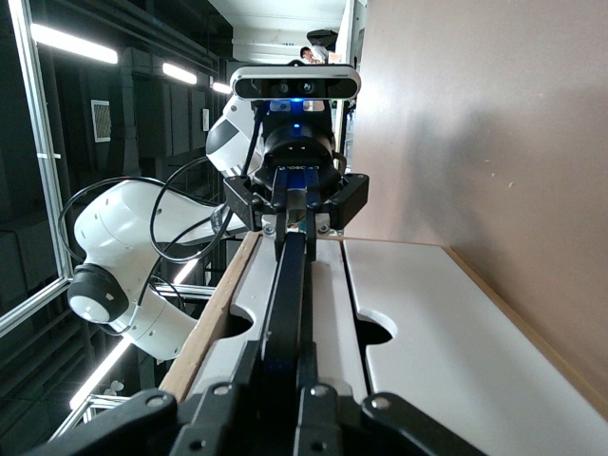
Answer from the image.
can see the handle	Yes.
